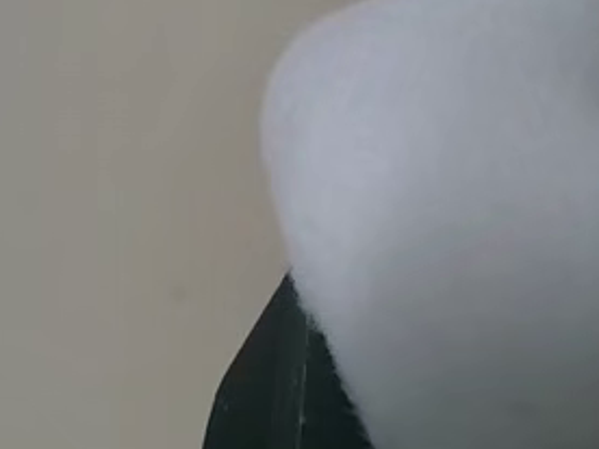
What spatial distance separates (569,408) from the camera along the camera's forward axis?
0.201ft

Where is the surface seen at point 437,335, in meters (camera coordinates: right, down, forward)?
(0.010, 0.008, 0.062)

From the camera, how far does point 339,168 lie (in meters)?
0.066

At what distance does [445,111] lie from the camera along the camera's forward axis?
64 mm

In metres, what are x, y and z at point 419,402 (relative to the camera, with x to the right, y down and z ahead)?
(0.009, 0.013, 0.063)

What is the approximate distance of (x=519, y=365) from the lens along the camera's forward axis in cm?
6.1

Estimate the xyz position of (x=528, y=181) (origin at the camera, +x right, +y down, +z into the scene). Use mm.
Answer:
(17, -3, 61)

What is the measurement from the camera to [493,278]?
0.198 ft

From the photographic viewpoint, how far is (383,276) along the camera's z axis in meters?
0.063

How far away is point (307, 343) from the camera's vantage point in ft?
0.223

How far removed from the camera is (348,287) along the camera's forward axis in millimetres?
65

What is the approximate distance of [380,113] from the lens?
0.216 ft
